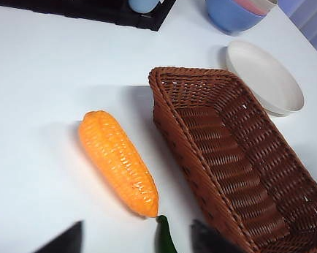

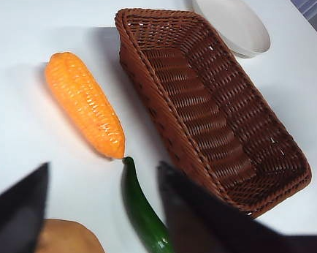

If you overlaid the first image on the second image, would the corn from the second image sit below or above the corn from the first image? above
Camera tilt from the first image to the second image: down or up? down
